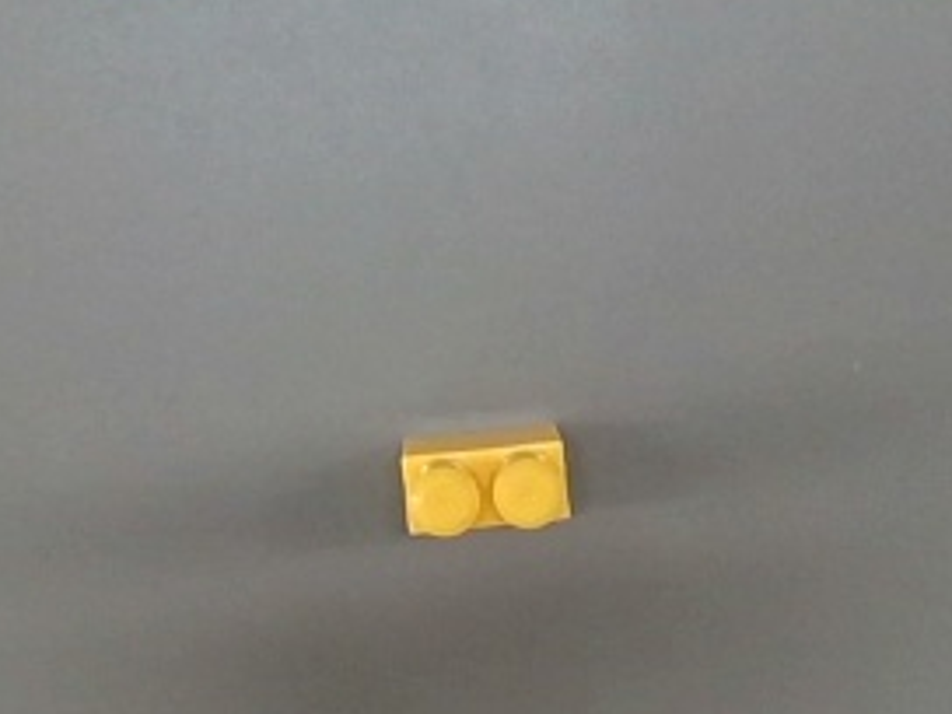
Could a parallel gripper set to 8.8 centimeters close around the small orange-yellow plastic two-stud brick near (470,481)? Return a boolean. true
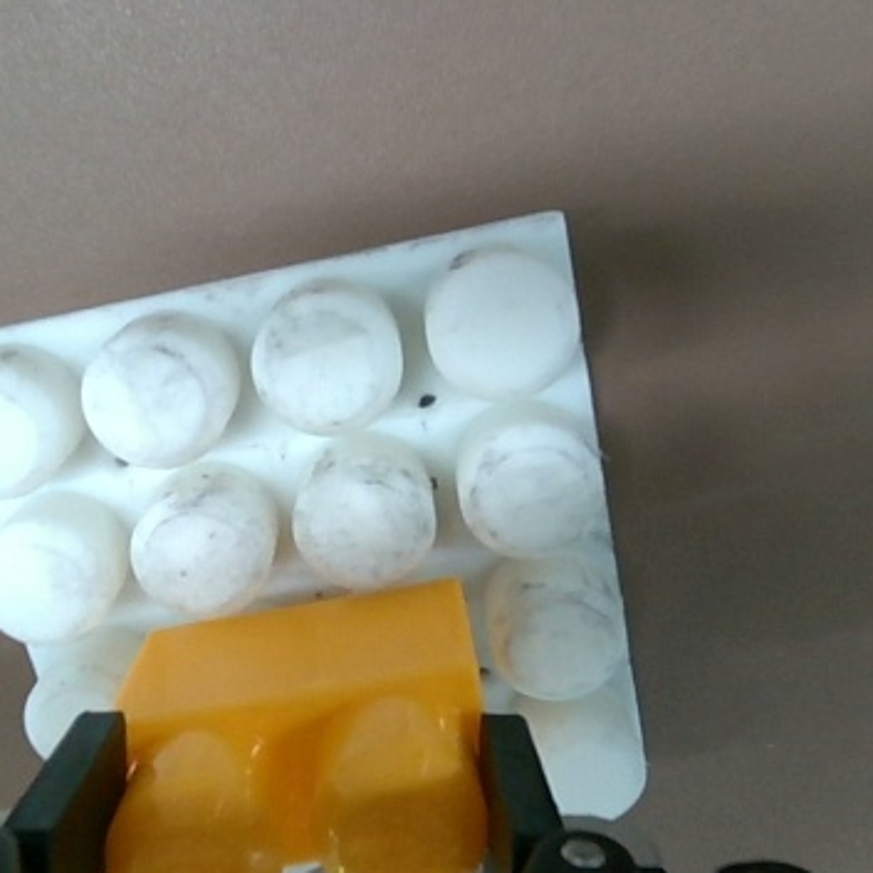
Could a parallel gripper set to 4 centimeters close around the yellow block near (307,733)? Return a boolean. false
